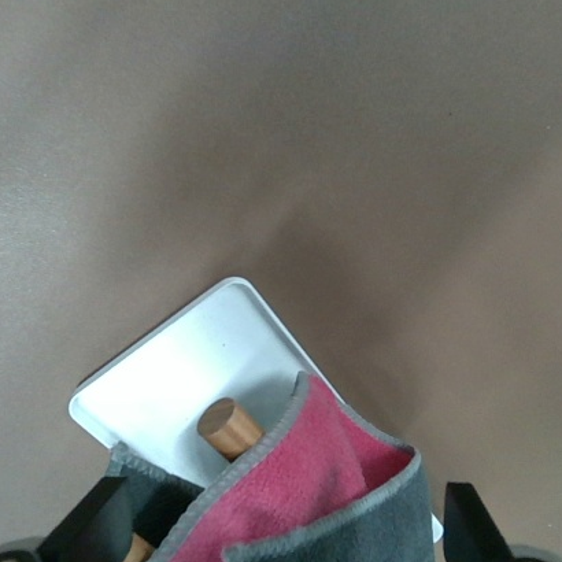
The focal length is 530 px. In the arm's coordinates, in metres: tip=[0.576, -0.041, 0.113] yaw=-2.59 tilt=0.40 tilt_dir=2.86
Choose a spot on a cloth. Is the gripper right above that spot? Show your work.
Cloth: pixel (291, 525)
Going straight down, the gripper lands at: (288, 509)
Offset right in the picture ≈ 0.000 m
Offset up in the picture ≈ -0.005 m
Picture right, in the arm's axes = (cos(yaw), sin(yaw)) = (cos(-2.59), sin(-2.59)) = (-0.852, -0.524)
Picture up, in the arm's axes = (-sin(yaw), cos(yaw)) = (0.524, -0.852)
Move = offset right * picture right + offset up * picture up = 0.000 * (-0.852, -0.524) + (-0.005) * (0.524, -0.852) = (-0.003, 0.004) m
Target = tip + move = (0.576, -0.041) + (-0.003, 0.004) = (0.573, -0.037) m
Distance to move = sqrt((-0.003)^2 + 0.004^2) = 0.005 m
Lined up (within 0.02 m)? 0.005 < 0.02, so yes
